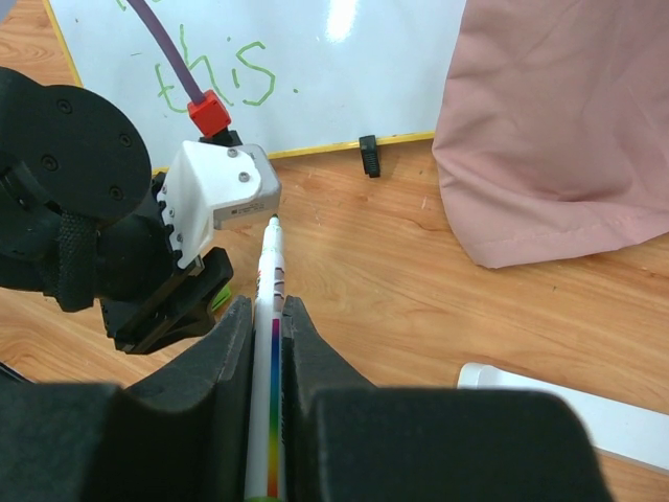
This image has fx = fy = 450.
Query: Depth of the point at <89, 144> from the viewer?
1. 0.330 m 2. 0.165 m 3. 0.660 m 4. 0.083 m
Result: 2.
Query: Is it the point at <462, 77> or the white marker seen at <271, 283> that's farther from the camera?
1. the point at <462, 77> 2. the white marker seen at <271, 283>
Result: 1.
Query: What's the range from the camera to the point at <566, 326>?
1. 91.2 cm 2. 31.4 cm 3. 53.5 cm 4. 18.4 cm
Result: 2.
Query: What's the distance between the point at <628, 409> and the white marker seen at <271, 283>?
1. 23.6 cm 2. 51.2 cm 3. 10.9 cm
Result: 1.
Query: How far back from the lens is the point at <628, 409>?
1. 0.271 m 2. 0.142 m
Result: 1.
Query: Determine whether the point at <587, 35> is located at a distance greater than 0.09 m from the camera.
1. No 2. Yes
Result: 2.
